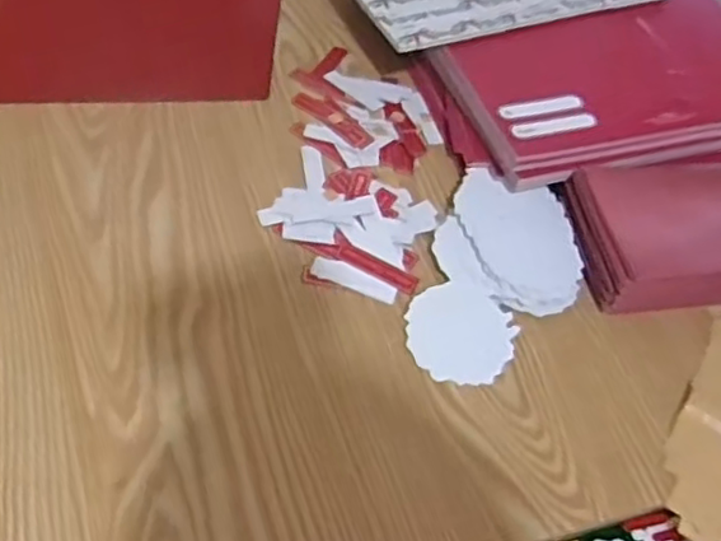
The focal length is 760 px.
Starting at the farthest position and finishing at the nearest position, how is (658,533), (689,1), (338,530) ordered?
(689,1)
(658,533)
(338,530)

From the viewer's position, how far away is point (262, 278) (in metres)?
0.50

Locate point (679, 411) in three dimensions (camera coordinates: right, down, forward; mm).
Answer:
(186, 82, 498)

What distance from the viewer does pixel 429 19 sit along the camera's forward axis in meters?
0.58

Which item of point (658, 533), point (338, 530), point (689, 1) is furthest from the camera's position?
point (689, 1)

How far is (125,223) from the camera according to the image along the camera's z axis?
0.51m

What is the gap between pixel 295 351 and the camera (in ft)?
1.58

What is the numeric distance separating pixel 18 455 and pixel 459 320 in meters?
0.28

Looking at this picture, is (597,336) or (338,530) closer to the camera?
(338,530)

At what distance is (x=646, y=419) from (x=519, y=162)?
0.18 m

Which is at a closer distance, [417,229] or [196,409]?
[196,409]

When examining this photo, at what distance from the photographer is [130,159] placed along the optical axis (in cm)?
53.4

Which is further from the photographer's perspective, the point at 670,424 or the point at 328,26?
the point at 328,26

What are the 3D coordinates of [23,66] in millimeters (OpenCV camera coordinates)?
(-254, -153, 527)

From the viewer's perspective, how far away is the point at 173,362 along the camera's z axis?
0.46 metres

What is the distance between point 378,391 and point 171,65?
0.29 meters

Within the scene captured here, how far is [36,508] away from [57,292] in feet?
0.45

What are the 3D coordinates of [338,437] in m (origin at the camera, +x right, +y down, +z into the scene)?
(-0.016, 0.097, 0.456)

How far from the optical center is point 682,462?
18.91 inches

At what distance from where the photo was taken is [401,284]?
0.52 metres

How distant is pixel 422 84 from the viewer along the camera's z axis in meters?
0.62

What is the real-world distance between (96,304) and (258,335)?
10.7cm

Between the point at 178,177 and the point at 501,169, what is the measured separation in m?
0.23
